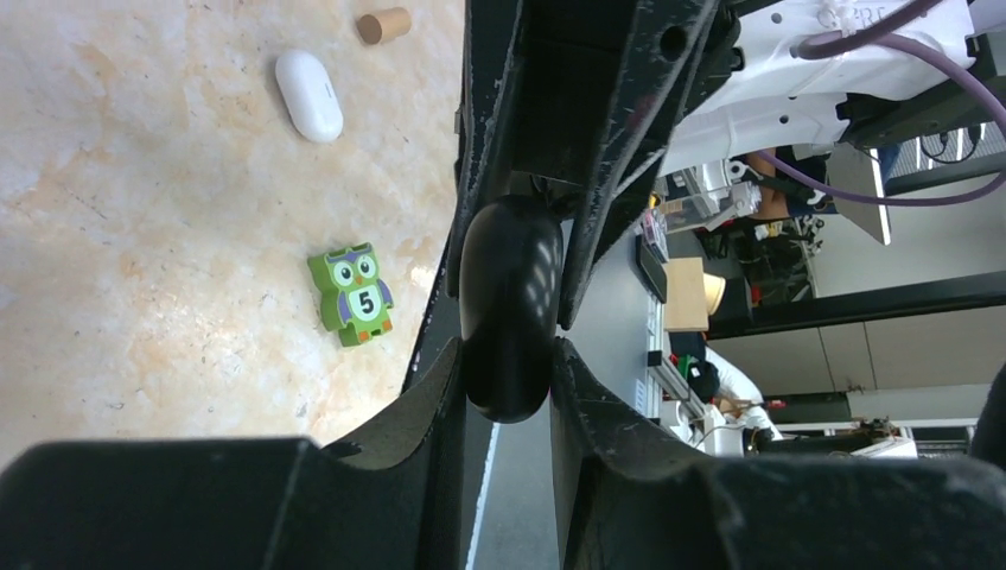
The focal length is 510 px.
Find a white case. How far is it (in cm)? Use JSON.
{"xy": [309, 95], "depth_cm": 36.4}
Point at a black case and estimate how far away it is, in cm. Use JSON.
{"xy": [510, 309], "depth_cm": 11.4}
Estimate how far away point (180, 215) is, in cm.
29.8
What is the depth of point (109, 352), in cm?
25.7
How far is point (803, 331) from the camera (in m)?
4.320
